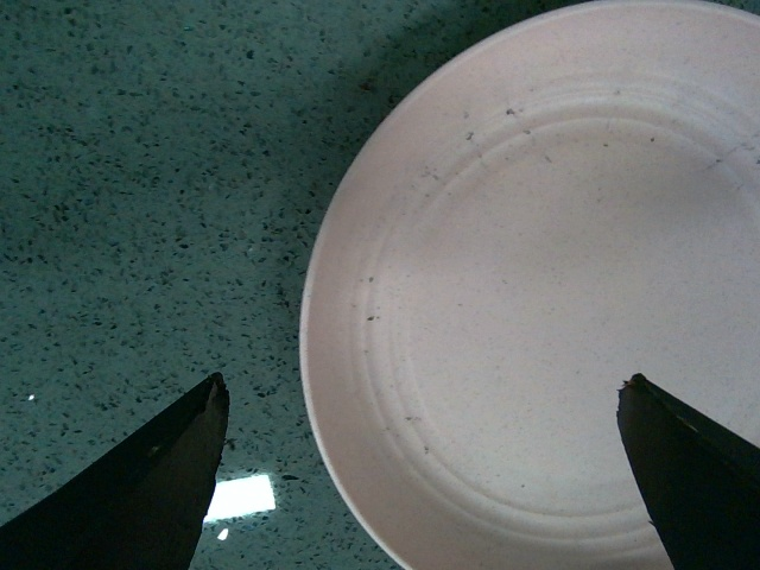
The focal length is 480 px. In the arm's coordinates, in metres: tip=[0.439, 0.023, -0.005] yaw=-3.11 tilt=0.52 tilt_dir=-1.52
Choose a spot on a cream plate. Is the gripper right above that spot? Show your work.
Cream plate: at (539, 236)
Spot straight below the gripper: (401, 347)
Gap right in the image ≈ 0.051 m
Gap up in the image ≈ 0.043 m
Image right, in the arm's axes = (cos(yaw), sin(yaw)) = (cos(-3.11), sin(-3.11)) = (-1.000, -0.032)
Image up, in the arm's axes = (-sin(yaw), cos(yaw)) = (0.032, -1.000)
Move = gap right * image right + gap up * image up = 0.051 * (-1.000, -0.032) + 0.043 * (0.032, -1.000) = (-0.050, -0.045) m
Target = tip + move = (0.439, 0.023) + (-0.050, -0.045) = (0.389, -0.022) m
Distance to move = sqrt((-0.050)^2 + (-0.045)^2) = 0.067 m
Lined up (within 0.02 m)? 0.067 >= 0.02, so no
